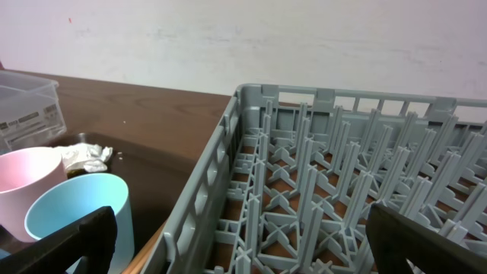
**Question:** How far does the light-blue cup at column 90, row 191 sit to either side of the jaws (cm)?
**Answer:** left 15.0 cm

**Question:** Work out how far the gripper fingertips are from the pink cup at column 33, row 172. Use cm.
**Answer:** 30.1 cm

**Question:** How far away does the light-blue cup at column 90, row 191 sit from the point where this was shot (cm)?
**Answer:** 24.2 cm

